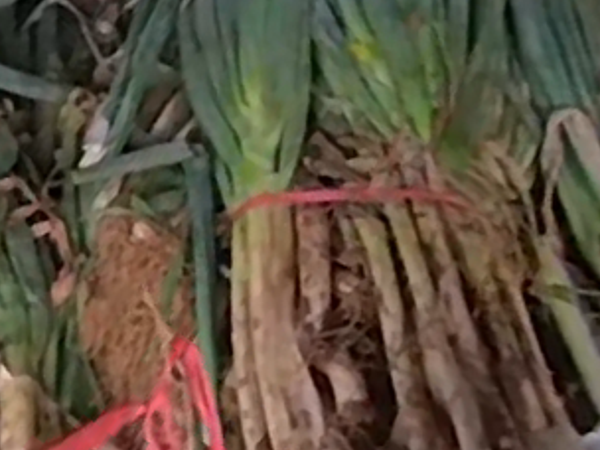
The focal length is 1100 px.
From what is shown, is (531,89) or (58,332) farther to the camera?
(531,89)

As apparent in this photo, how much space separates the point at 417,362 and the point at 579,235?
32.3 centimetres

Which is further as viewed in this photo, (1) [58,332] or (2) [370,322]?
(1) [58,332]

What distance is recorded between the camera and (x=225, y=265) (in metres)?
1.013

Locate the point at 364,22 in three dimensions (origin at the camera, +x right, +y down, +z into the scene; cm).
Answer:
(6.4, -20.3, 110.0)

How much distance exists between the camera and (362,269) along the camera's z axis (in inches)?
36.13

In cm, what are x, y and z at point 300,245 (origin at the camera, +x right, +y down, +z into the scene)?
(0.1, 1.7, 93.2)

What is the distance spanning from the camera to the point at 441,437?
2.659 ft

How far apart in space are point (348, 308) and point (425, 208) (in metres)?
0.116

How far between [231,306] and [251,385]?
0.113 metres

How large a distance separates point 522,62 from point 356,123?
0.252 metres

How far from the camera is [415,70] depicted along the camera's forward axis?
106.1 centimetres

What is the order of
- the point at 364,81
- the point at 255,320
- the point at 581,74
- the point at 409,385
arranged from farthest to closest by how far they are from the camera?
the point at 581,74 → the point at 364,81 → the point at 255,320 → the point at 409,385

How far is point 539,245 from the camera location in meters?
1.056

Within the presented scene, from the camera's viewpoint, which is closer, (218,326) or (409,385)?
(409,385)

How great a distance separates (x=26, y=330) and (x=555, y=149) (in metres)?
0.542

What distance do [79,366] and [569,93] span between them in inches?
22.26

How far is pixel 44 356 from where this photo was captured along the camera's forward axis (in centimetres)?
94.9

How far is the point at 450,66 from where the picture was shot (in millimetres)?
1066

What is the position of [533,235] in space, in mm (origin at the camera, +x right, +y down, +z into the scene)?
(220, 10, 1053)

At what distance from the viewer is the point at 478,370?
0.850 m

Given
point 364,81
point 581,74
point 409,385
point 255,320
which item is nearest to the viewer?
point 409,385

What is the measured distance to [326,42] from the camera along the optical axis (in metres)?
1.084
